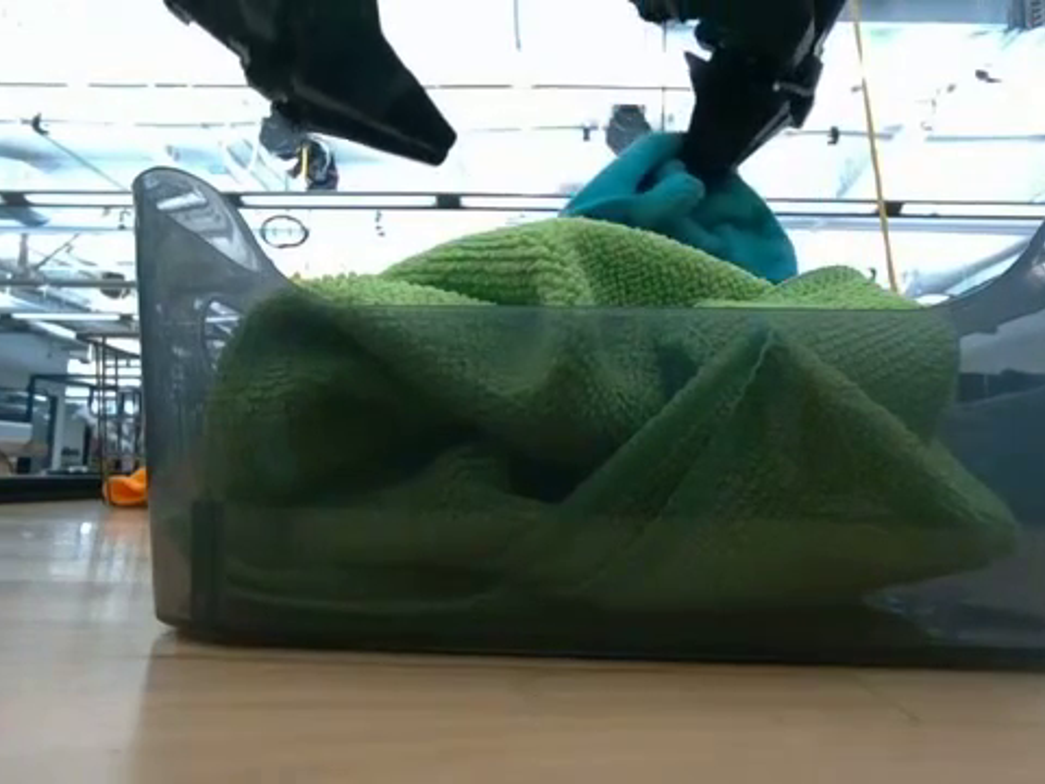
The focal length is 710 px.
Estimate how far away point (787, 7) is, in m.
0.289
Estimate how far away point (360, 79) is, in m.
0.332
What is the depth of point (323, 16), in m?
0.305
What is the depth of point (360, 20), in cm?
32.1
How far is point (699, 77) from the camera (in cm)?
37.0
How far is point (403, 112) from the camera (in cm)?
34.1
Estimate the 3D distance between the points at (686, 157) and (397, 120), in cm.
15.8
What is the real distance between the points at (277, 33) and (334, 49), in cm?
5.2
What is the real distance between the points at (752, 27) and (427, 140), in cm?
15.6
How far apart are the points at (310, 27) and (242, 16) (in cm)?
4.5
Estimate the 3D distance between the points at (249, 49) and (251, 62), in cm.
1.6
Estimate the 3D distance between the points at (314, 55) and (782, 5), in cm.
19.7
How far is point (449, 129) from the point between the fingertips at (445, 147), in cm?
2.1
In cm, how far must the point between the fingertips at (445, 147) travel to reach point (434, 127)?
2.4
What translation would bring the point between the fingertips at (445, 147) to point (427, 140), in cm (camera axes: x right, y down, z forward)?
-0.5, 0.5, -2.3
